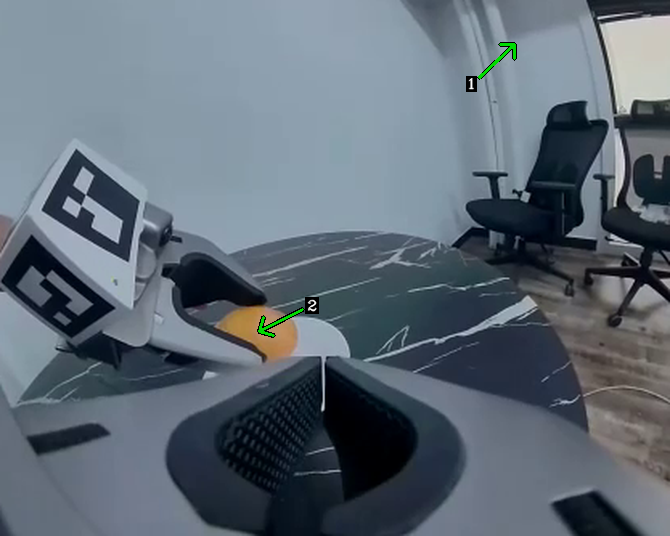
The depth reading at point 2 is 20.0 cm.
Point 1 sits 104.2 cm from the camera.
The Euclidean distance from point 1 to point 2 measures 223.3 cm.
